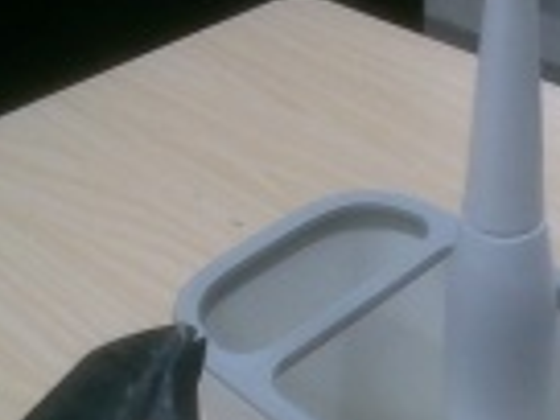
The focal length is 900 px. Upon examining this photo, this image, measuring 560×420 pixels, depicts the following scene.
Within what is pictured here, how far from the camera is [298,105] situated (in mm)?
520

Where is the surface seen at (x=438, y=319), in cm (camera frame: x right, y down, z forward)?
(4.2, 2.9, 23.2)

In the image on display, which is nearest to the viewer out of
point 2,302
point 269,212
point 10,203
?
point 2,302

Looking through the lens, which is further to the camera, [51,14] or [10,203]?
[51,14]

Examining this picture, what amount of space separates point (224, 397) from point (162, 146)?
1.028 ft

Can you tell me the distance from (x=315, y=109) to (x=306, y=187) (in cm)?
7.6

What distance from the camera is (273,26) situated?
60.4cm

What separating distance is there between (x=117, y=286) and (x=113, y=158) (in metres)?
0.11

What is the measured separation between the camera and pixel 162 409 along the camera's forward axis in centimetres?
8.6

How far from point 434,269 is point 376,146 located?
255 millimetres

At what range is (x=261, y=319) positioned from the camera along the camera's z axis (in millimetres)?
234

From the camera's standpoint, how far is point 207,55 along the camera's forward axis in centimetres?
58.1

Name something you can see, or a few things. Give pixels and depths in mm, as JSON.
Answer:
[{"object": "white toothbrush", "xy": [504, 240], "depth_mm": 164}]

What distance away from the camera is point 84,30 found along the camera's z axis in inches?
41.95

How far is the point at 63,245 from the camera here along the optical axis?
438 millimetres

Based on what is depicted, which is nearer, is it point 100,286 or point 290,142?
point 100,286

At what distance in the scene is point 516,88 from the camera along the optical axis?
14.7 cm

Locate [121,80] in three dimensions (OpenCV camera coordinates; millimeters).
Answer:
(-92, -75, 566)
